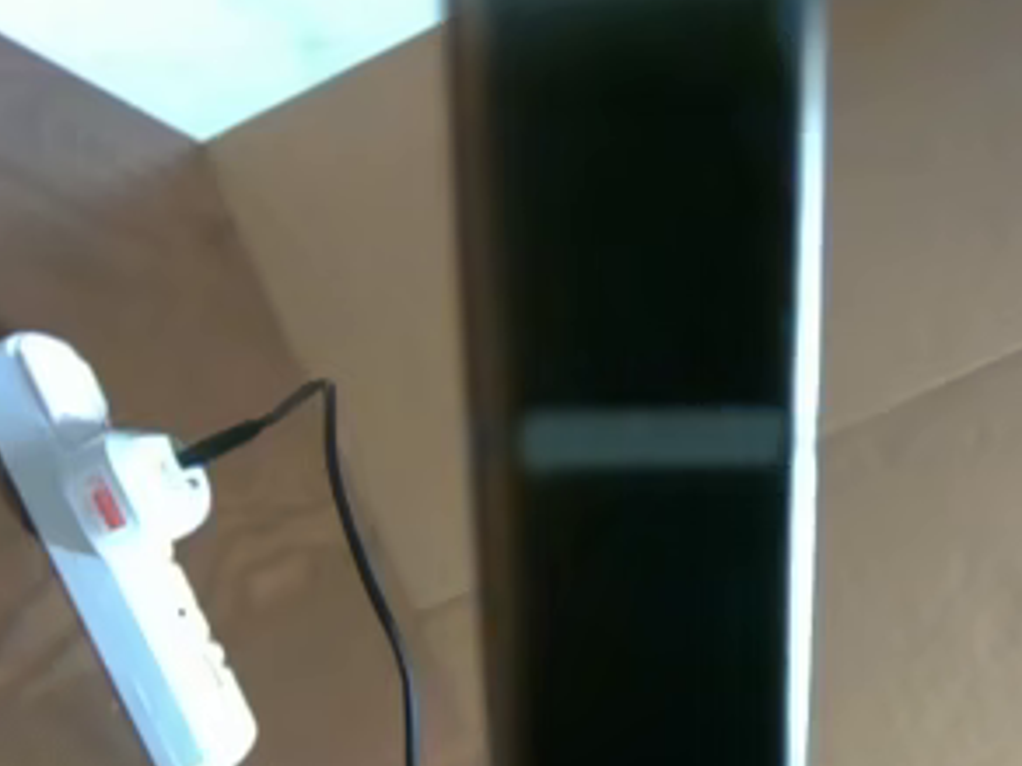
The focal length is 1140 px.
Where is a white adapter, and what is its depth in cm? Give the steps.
Position in the image: (117, 501)
Endpoints: (34, 334), (245, 748)
Size in the image = √((245 − 34)² + (748 − 334)²) = 465 px
Actual size ≈ 20.3 cm
Depth = focal length × actual size / size in the image = 1140 × 20.3 / 465 = 49.8 cm
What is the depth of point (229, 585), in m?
0.627
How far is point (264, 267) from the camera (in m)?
0.897
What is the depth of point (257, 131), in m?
0.888
